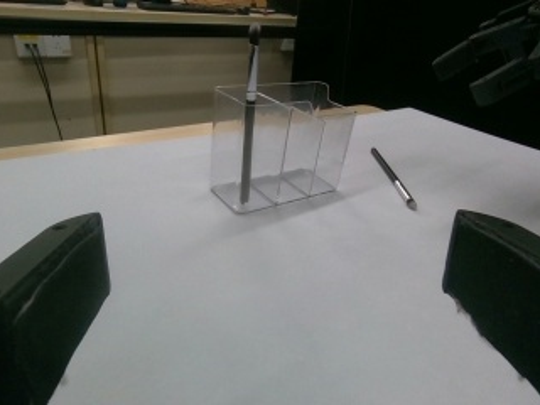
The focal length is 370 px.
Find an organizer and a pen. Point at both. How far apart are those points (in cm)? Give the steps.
Organizer: at (302, 125), depth ~ 31.7 cm
Pen: at (397, 183), depth ~ 41.0 cm
Offset in the image plane ~ 13.0 cm
Depth offset = 41.0 - 31.7 = 9.3 cm
Distance = sqrt(offset in the image plane**2 + depth offset**2) = sqrt(13.0**2 + 9.3**2) = 16.0 cm
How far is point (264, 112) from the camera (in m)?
0.288
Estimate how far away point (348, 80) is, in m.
1.552
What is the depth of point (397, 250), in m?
0.307
